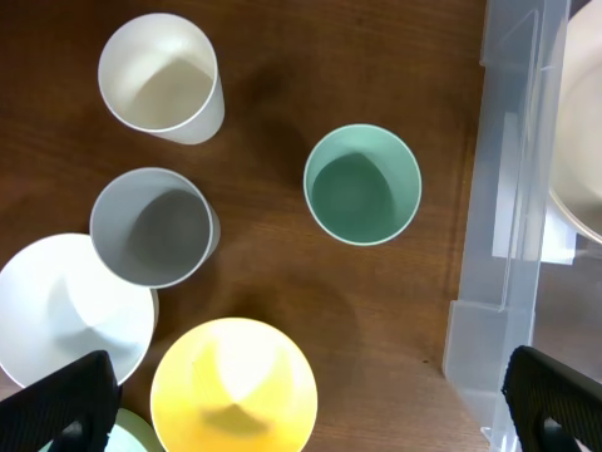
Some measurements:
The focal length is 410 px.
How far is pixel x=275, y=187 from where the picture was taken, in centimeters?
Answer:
35 centimetres.
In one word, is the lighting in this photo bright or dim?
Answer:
Bright
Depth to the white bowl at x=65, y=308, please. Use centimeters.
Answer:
34 centimetres.
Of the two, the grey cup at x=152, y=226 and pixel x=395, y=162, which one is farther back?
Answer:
The grey cup at x=152, y=226.
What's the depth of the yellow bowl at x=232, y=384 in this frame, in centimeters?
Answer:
34 centimetres.
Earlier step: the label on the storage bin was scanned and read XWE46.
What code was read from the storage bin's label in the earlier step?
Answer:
XWE46
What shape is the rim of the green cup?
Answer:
Round
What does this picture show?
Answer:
A wrist or gripper camera looks down on cups and bowls in several colours on a dark wooden surface, with a clear plastic bin at the right.
